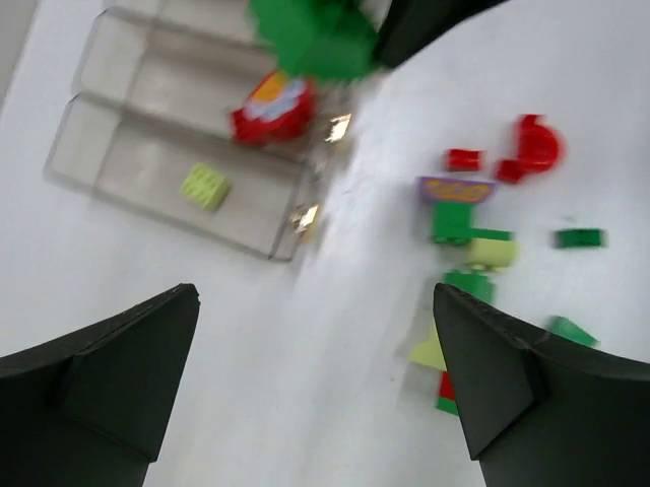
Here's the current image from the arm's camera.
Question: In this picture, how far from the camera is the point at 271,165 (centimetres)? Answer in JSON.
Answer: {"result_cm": 37.9}

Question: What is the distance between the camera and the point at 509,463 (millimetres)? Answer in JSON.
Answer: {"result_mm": 89}

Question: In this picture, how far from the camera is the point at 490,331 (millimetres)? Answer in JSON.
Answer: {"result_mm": 98}

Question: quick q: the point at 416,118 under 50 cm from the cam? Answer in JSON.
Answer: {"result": true}

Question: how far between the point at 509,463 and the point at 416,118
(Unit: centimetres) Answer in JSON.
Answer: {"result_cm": 32.5}

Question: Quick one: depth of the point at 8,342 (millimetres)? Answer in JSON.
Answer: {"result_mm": 407}

